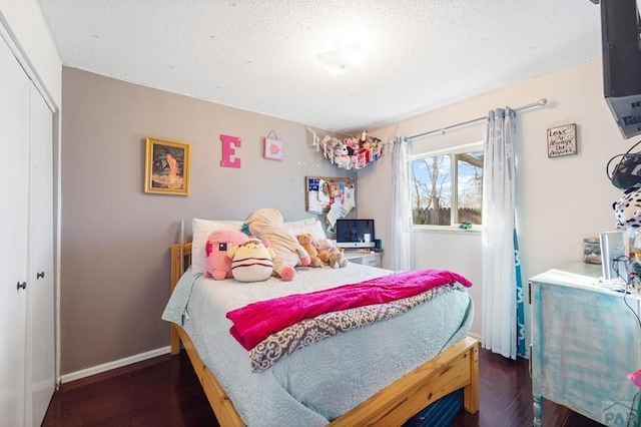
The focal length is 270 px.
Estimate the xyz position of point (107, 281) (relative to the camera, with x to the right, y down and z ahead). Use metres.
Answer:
(-1.67, 0.53, 2.10)

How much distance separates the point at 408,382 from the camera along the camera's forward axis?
4.20 feet

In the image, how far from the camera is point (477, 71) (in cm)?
210

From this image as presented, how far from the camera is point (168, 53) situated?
185 cm

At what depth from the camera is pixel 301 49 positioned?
1811mm

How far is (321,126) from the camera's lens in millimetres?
3387

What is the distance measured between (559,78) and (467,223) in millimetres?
1358

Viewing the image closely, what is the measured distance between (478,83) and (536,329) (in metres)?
1.94

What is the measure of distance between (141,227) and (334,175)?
2.20 meters

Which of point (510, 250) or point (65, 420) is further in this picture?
point (510, 250)

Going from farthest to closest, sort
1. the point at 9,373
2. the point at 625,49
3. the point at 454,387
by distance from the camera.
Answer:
the point at 454,387 > the point at 9,373 > the point at 625,49

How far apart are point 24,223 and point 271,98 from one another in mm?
1969

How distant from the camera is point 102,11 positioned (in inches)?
58.4

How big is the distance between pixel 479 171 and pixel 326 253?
5.75 ft

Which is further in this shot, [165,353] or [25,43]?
[165,353]

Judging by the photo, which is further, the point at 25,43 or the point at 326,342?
the point at 25,43

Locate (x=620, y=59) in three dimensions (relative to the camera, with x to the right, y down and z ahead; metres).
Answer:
(1.06, -0.54, 0.94)

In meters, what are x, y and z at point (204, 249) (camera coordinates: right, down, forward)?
(-0.90, 0.28, 2.07)

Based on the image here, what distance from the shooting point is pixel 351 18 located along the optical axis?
1.53m

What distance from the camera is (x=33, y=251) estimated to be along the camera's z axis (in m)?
1.43

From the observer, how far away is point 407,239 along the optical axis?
306 centimetres

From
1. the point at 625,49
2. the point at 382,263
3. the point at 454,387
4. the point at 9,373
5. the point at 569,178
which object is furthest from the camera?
the point at 382,263

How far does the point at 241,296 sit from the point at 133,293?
1332mm
